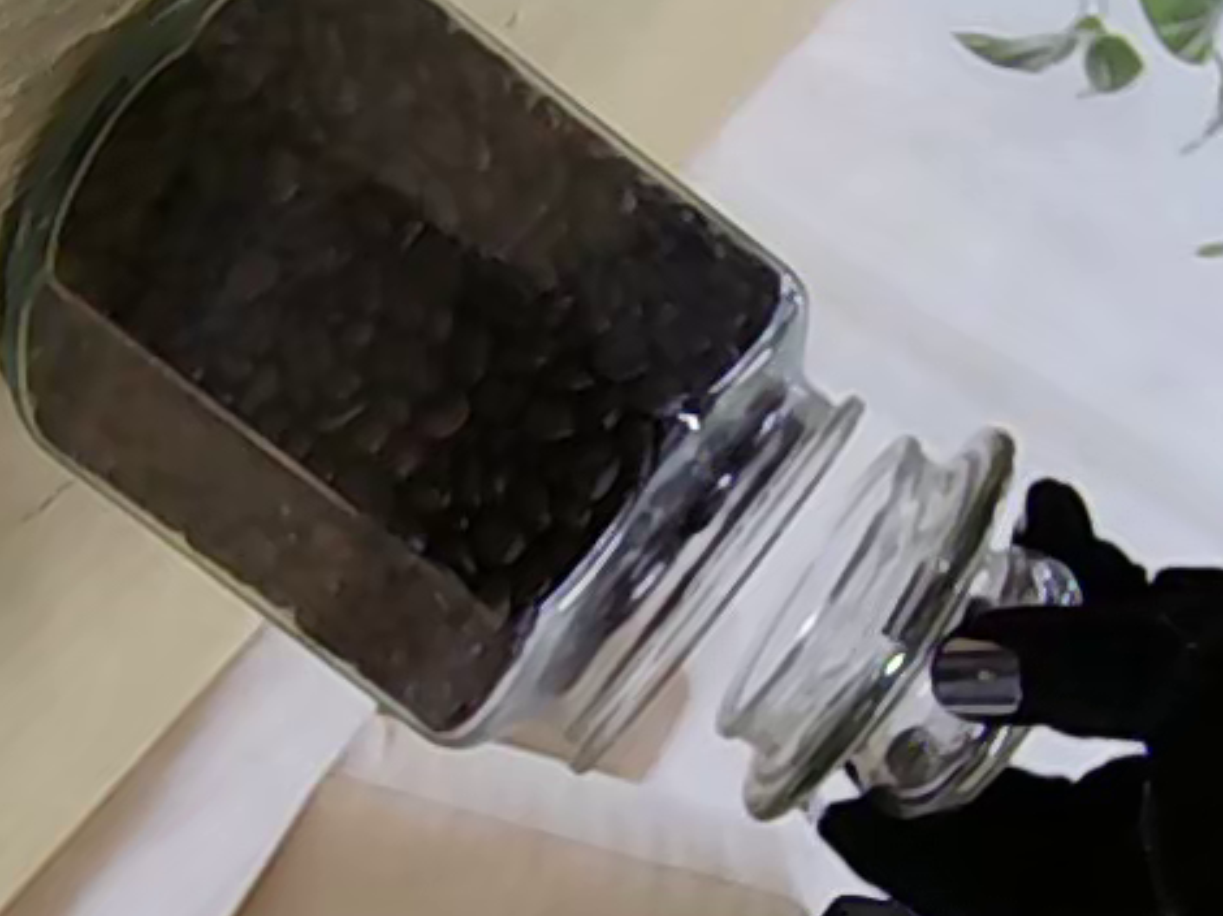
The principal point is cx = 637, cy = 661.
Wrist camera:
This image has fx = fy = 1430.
Where is the jar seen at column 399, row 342 located with respect to the camera? Answer as x, y, z in inches, with axes x right, y down, z forward. (-1.5, -2.1, 9.4)
